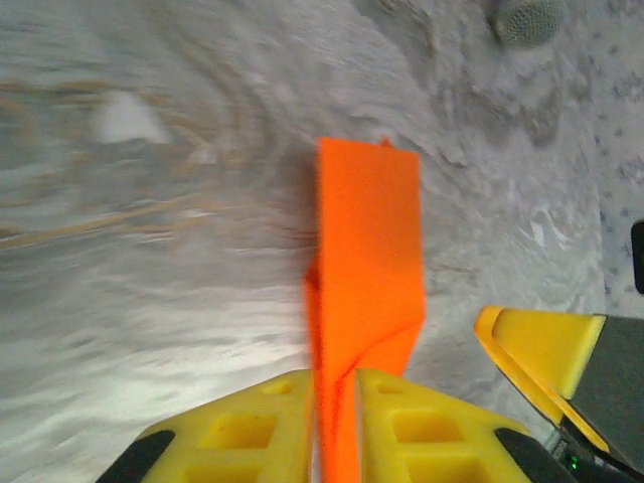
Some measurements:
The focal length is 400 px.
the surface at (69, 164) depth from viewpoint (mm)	118
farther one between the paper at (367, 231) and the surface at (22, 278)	paper at (367, 231)
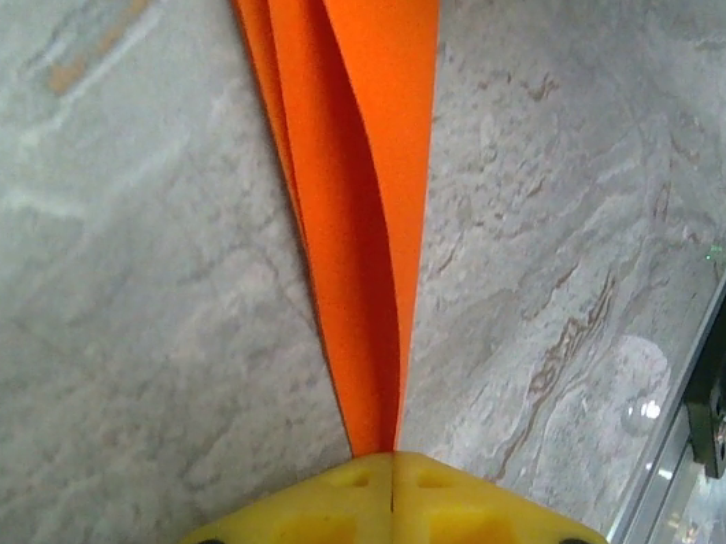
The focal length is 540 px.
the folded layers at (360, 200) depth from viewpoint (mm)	82
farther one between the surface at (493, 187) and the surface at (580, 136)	surface at (580, 136)
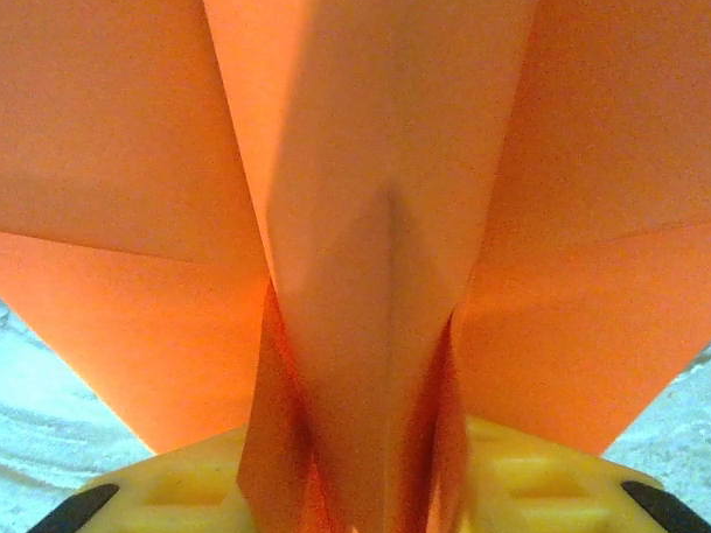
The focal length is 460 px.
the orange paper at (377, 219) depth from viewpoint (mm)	62
